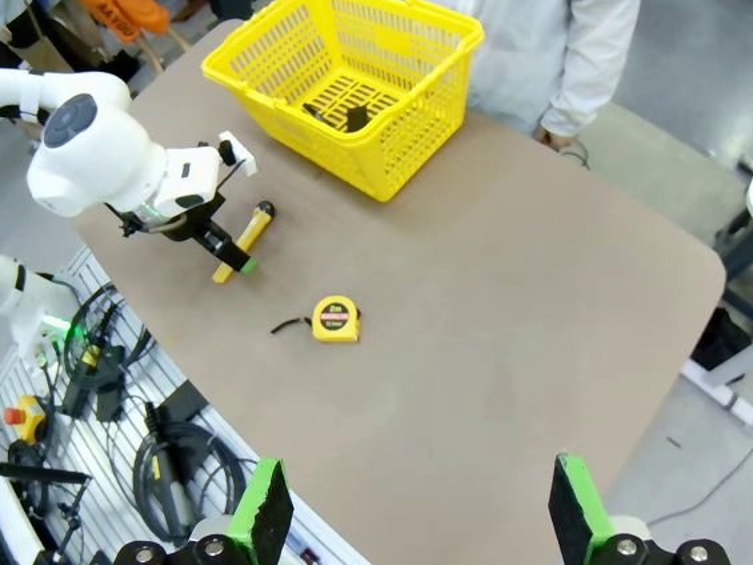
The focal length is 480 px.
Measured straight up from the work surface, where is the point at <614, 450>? about 0.000 m
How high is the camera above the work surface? about 0.574 m
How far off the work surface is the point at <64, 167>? about 0.332 m
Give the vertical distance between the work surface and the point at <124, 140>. about 0.307 m
